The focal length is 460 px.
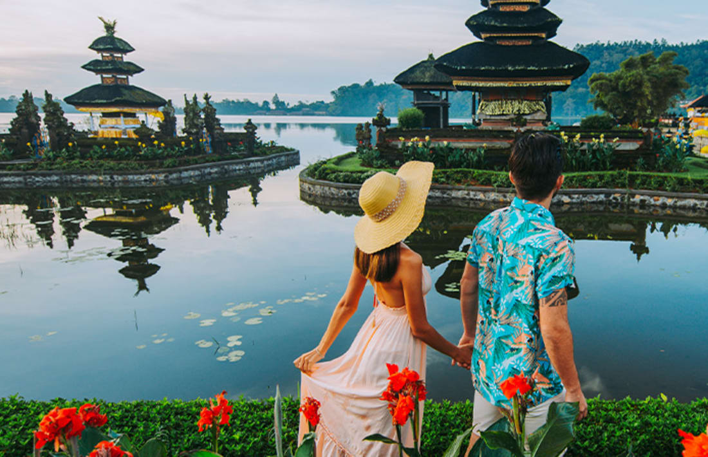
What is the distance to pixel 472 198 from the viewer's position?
48.9ft

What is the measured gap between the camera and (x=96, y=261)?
917 cm

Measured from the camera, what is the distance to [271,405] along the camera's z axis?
11.8ft

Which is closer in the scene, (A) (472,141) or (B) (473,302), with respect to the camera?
(B) (473,302)

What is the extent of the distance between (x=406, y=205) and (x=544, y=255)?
79 cm

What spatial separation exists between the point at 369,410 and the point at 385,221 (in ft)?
3.22

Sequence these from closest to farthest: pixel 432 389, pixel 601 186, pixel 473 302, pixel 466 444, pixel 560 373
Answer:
1. pixel 560 373
2. pixel 473 302
3. pixel 466 444
4. pixel 432 389
5. pixel 601 186

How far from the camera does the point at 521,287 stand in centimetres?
204

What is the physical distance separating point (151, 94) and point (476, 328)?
33.6 meters

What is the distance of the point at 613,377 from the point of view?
472cm

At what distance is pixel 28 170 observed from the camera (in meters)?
20.6

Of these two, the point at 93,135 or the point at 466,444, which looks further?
the point at 93,135

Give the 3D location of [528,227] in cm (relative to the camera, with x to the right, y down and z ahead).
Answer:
(76, 0, 199)

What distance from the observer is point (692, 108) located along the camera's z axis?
30.3 m

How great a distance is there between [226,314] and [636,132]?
1615 centimetres

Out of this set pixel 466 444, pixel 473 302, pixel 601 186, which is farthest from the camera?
pixel 601 186

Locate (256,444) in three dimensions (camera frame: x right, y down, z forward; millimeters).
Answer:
(-671, 1487, 3143)

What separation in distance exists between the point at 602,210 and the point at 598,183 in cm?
143

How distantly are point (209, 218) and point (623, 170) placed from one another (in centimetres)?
1300

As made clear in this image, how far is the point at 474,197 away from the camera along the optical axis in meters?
14.9

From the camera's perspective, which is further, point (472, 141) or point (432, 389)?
point (472, 141)

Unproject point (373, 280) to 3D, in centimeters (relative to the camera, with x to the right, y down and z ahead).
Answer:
(10, 28, 241)

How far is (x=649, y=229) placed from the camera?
36.1 ft
